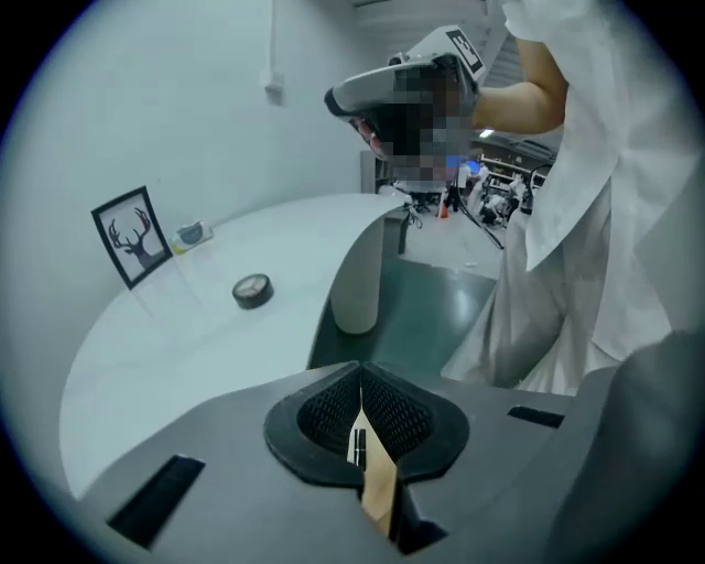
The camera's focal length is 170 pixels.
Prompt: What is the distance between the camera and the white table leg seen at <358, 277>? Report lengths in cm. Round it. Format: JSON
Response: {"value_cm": 78}

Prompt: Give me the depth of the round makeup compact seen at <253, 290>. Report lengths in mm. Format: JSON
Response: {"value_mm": 182}

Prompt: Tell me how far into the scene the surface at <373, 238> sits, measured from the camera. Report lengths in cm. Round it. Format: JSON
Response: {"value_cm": 70}

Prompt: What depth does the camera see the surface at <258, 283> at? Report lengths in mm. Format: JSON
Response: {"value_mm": 192}

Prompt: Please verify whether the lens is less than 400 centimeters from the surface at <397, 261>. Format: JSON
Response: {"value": true}

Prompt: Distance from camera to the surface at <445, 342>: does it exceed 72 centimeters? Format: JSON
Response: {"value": true}

